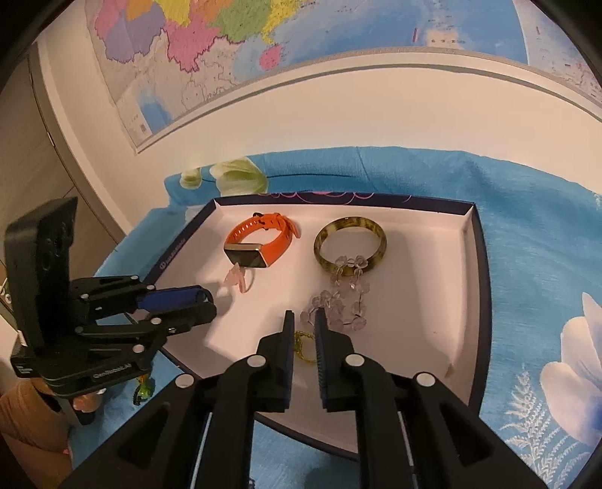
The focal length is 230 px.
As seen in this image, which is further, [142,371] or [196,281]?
[196,281]

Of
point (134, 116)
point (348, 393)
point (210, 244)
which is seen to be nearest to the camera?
point (348, 393)

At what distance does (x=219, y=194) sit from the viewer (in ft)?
1.257

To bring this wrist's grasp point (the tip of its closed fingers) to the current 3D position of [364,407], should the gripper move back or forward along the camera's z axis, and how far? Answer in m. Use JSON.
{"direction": "back", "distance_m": 0.073}

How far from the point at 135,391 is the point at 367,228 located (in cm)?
26.5

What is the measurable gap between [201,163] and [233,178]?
0.343ft

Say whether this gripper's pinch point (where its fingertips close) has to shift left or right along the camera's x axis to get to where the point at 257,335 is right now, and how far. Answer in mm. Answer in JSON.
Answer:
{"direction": "left", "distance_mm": 34}

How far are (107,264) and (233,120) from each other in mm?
367

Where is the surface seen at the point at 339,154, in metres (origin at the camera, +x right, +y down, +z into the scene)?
(0.042, -0.123, 0.244)

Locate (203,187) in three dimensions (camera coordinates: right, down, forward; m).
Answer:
(-0.185, -0.138, 0.390)

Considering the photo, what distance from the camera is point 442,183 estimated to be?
19.2 cm

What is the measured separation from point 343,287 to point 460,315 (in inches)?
3.40

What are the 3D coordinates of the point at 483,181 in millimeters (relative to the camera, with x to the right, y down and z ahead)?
(179, -78, 166)

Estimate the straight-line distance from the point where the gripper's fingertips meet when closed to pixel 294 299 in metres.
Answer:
0.046

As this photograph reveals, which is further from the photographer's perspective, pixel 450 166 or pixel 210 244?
pixel 210 244

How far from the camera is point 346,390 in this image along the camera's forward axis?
6.8cm

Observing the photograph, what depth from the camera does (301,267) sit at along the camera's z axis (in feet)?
0.634

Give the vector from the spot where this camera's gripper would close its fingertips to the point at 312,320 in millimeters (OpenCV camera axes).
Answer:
(6, 5, 26)

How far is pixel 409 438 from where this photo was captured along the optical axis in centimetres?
5.2

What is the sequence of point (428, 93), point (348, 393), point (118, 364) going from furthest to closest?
point (428, 93)
point (118, 364)
point (348, 393)

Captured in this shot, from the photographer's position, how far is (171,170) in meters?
0.450

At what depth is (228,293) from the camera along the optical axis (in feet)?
0.653

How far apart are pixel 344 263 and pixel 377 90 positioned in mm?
180

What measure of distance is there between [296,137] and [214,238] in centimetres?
16.4

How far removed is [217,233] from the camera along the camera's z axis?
27.0cm

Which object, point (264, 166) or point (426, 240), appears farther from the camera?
point (264, 166)

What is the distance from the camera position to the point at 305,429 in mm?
108
